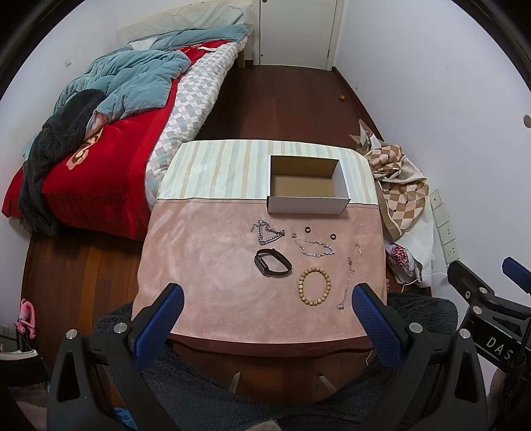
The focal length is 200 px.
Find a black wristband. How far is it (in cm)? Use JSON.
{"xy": [277, 255], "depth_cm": 41.3}
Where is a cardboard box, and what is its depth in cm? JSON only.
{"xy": [303, 184], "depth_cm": 50.1}
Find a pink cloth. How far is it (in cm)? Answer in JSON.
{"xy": [199, 244], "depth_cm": 42.6}
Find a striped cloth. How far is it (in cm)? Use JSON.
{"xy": [229, 168], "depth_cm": 52.0}
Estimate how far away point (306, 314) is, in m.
0.37
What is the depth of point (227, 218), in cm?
45.7
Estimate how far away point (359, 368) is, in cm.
65.2
